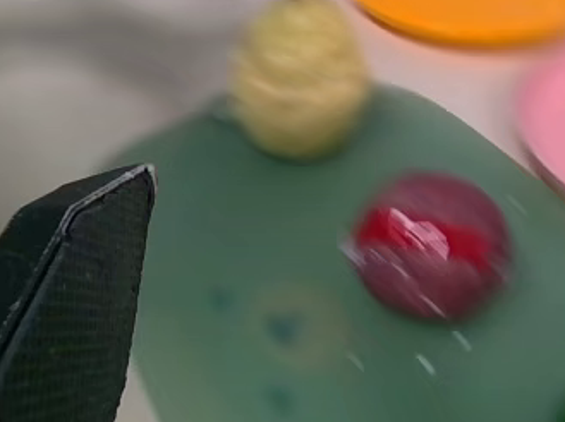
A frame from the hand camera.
> what's the real distance point [478, 254] to point [364, 14]
In metres, please. Digits only.
0.295
> Depth reading at point [299, 304] in metres? Digits only.
0.286
> Which is nearer to the camera, would you say: point [478, 254] or point [21, 179]?
point [478, 254]
> What's the camera's distance to point [564, 95] in metres? Digits only.
0.392
